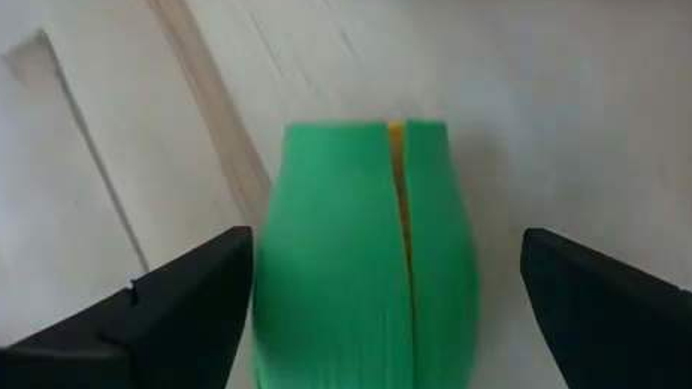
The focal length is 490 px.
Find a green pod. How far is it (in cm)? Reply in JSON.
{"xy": [365, 268], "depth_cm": 9.3}
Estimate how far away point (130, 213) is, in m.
0.145
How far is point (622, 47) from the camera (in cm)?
12.4
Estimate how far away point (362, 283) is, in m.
0.093
